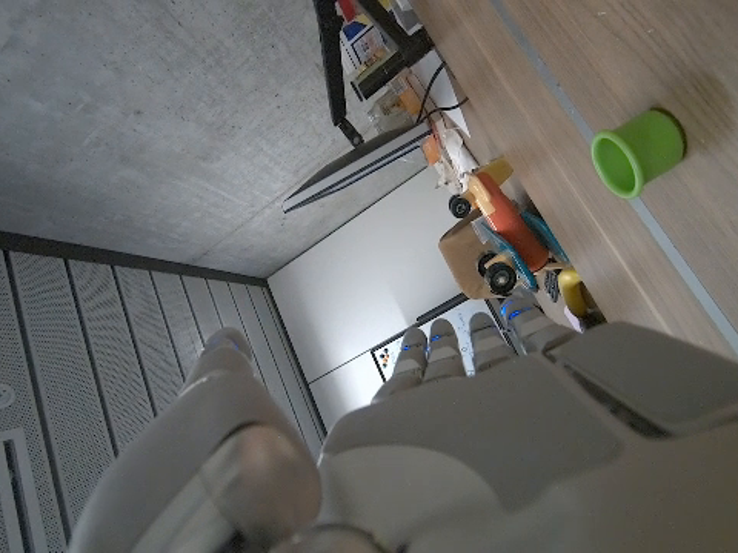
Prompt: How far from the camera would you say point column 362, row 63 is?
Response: 1.105 m

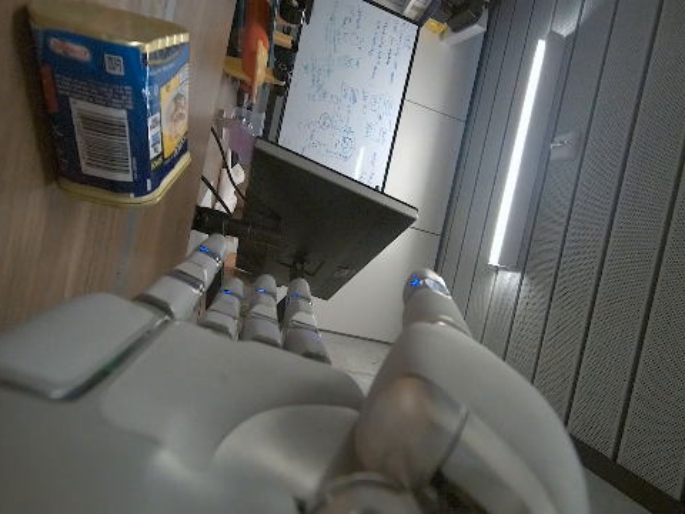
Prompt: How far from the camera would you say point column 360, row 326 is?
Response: 2.503 m

